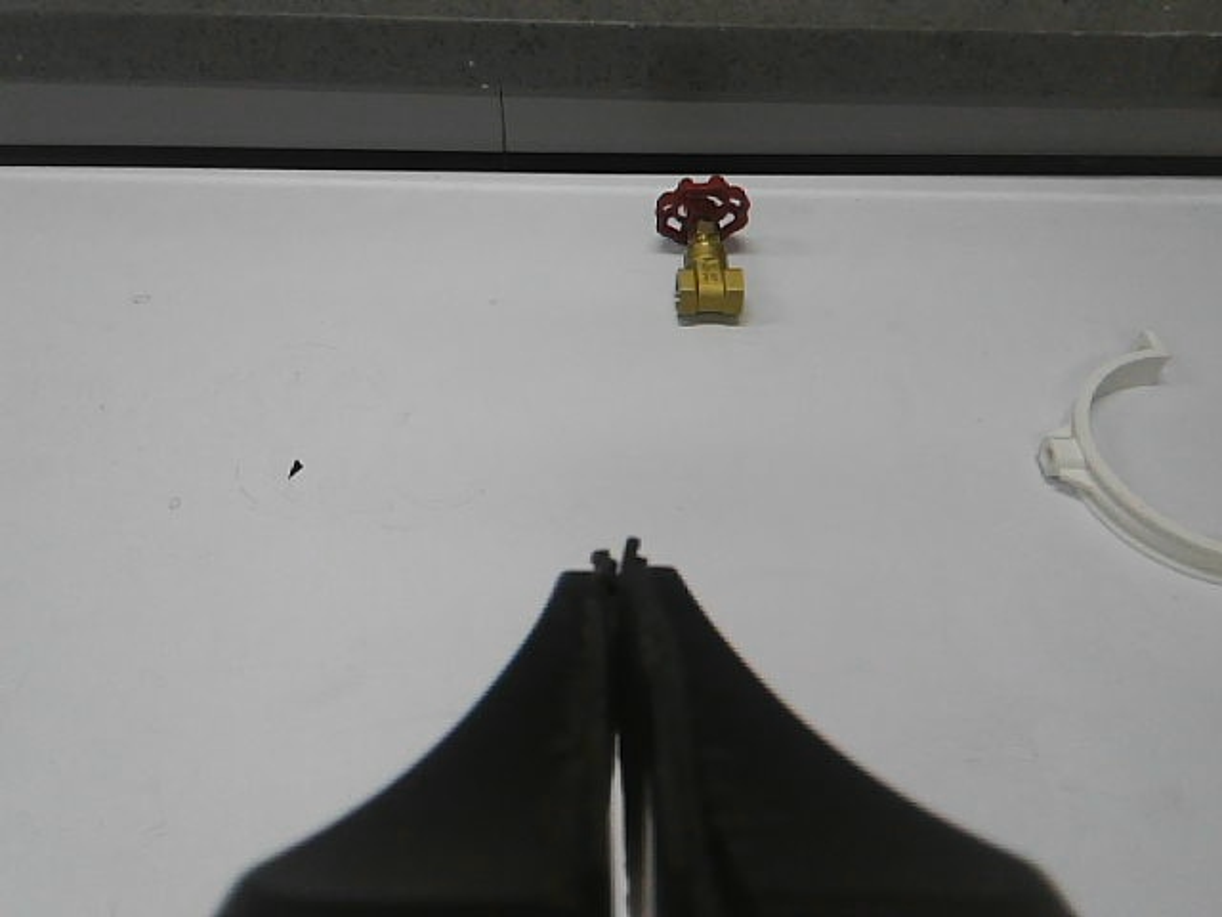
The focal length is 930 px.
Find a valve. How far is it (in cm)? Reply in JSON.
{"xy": [701, 214], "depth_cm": 50.3}
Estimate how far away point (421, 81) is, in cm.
52.3
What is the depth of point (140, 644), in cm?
36.3
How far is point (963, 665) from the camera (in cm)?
36.5
